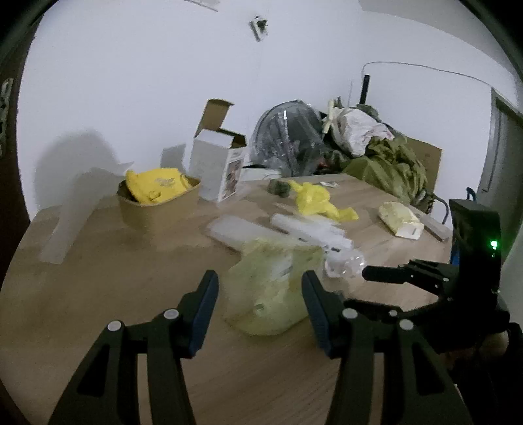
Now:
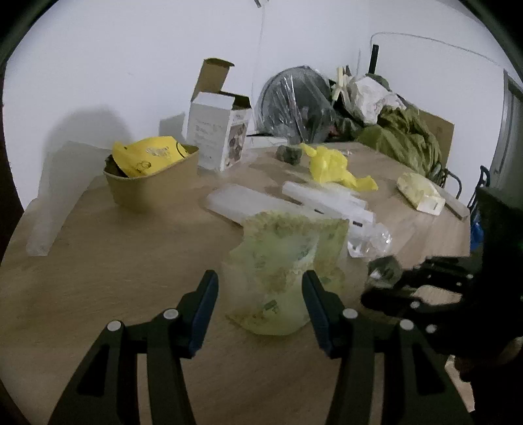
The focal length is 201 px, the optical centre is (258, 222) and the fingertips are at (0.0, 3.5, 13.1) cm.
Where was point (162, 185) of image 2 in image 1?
[169, 212]
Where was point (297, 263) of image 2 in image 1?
[281, 278]
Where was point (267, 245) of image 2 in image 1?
[257, 264]
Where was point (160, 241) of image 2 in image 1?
[167, 260]
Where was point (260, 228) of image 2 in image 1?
[252, 251]
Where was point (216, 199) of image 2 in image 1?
[214, 227]
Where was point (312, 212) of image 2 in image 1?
[296, 240]
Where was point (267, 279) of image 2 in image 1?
[257, 288]
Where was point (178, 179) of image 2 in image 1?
[182, 208]
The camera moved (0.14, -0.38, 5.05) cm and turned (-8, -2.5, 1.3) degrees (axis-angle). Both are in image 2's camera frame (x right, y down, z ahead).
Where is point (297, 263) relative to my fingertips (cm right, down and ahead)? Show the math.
Match in image 1: (281, 278)
Lens distortion: too large to triangulate
Estimated depth: about 13.1 cm
Right of the camera = (x - centre x) * depth / focal length = (297 - 258) * 13.1 / 201 = 2.5 cm
Down from the camera = (y - centre y) * depth / focal length = (263 - 222) * 13.1 / 201 = 2.7 cm
From the fingertips = (right, down, depth) - fingertips = (2.5, 2.7, 13.1) - (0.0, 3.5, 13.1) = (2.5, -0.8, 0.0) cm
Would closing now pinch that exact spot? maybe
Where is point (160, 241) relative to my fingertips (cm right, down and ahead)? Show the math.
Match in image 1: (167, 260)
Lens distortion: small
Corrected for the turn = (167, 260) rotated by (8, 2.5, -1.3) degrees = (179, 233)
Shift in x = 179 - 160 = 19 px
Pixels from centre = 179 - 258 = -79 px
Depth = (focal length * move right - pixels from centre * move ahead) / shift = (201 * 0.14 - (-79) * 5.05) / 19 = (28.14 - (-398.95)) / 19 = 427.09 / 19 = 22.5 cm
Right of the camera: about -11.9 cm
Down from the camera: about 2.3 cm
From the fingertips = (right, down, depth) - fingertips = (-11.9, 2.3, 22.5) - (0.0, 3.5, 13.1) = (-11.9, -1.2, 9.4) cm
Would closing now pinch that exact spot? no
